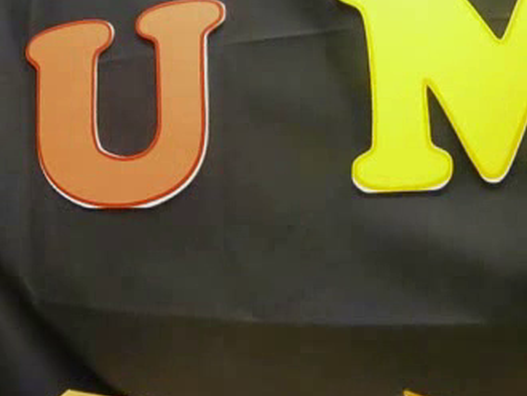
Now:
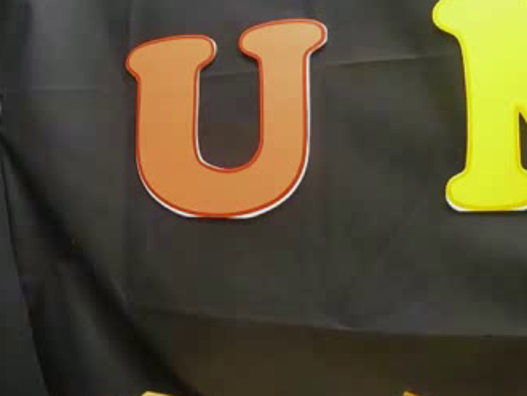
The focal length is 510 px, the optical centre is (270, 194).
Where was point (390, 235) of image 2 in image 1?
[296, 221]
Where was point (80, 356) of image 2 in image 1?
[0, 356]
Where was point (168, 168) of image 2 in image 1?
[68, 158]
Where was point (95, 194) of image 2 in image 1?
out of view
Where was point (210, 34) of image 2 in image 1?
[107, 18]
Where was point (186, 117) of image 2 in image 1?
[84, 105]
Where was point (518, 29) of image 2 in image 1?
out of view
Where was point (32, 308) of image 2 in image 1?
out of view
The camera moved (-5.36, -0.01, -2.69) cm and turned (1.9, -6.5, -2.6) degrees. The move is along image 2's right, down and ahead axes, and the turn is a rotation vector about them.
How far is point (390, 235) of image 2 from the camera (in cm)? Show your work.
Same point in image 1: (296, 221)
Lens distortion: too large to triangulate
Depth: about 60.8 cm
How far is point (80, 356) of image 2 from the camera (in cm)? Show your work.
Same point in image 1: (0, 356)
Lens distortion: too large to triangulate
Depth: about 77.8 cm
